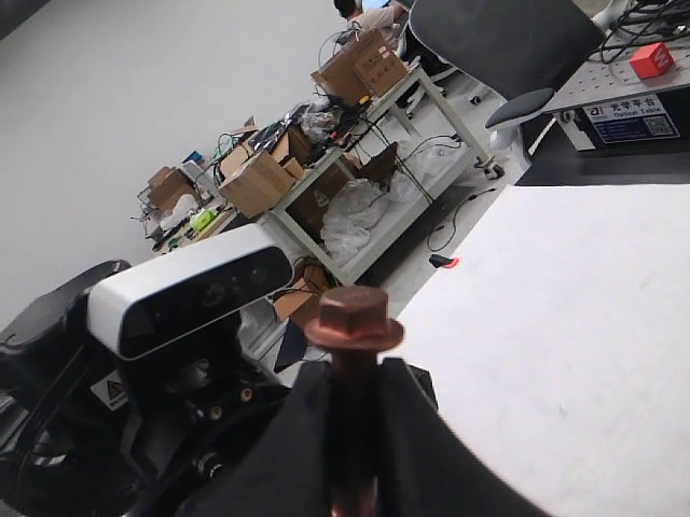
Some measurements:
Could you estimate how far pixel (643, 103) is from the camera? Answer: 70.7 centimeters.
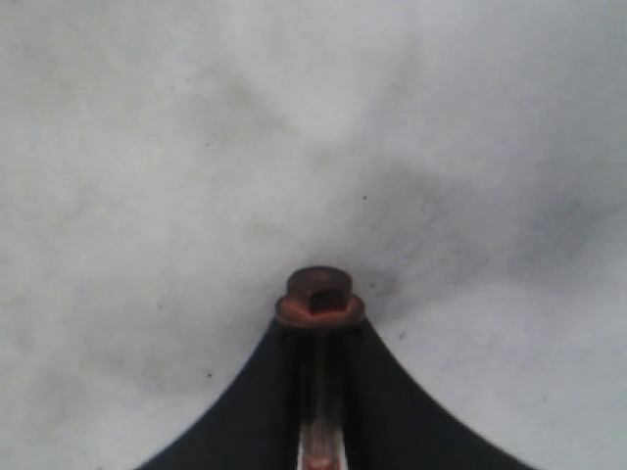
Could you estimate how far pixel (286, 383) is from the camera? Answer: 8.4 centimeters.
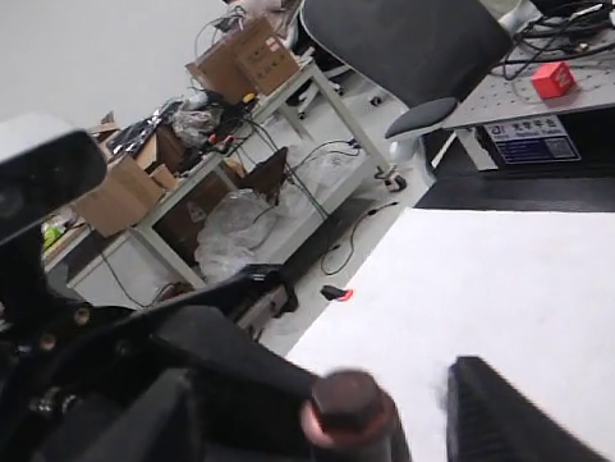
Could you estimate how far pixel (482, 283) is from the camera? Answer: 67.4 centimeters.
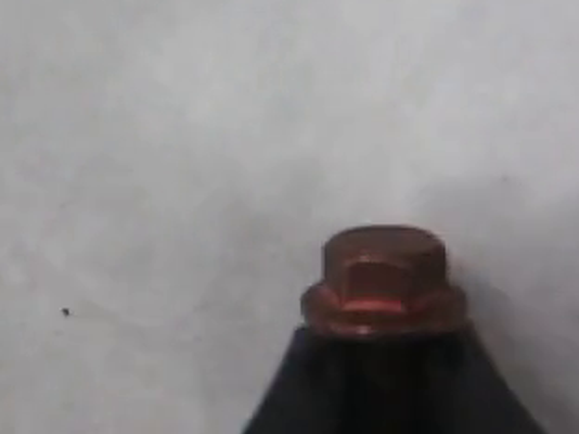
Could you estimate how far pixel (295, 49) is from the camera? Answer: 12.2 centimeters.
